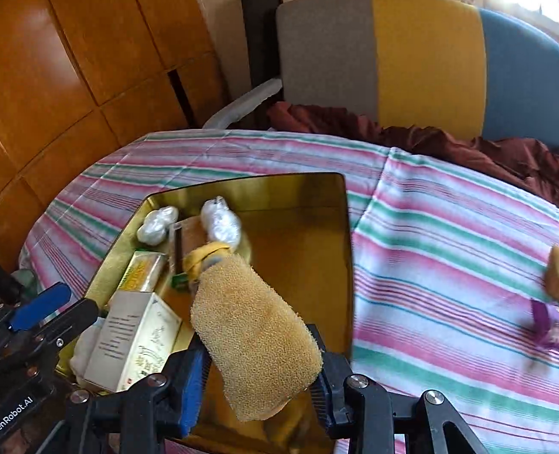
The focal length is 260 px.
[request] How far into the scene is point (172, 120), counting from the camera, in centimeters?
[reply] 107.1 cm
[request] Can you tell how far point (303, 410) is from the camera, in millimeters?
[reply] 167 mm
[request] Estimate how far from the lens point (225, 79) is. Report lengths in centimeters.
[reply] 129.8 cm
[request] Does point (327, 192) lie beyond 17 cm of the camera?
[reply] yes
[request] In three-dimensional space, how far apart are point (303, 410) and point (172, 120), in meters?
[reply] 1.219 m
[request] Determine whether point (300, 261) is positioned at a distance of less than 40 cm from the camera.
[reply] yes
